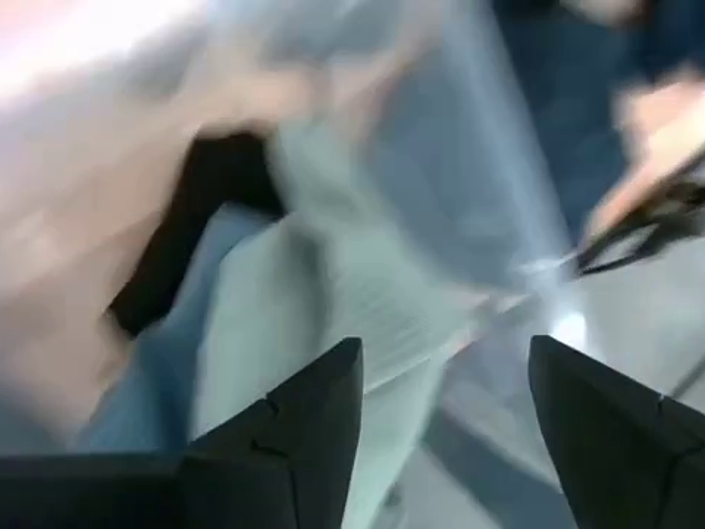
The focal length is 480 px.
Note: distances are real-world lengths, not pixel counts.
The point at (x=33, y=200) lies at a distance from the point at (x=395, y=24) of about 19 centimeters.
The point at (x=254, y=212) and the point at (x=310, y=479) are 19 centimeters apart.
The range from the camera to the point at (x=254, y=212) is 25 centimeters.
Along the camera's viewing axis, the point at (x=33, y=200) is 22 centimeters out.
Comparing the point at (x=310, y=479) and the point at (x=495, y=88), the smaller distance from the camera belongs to the point at (x=310, y=479).
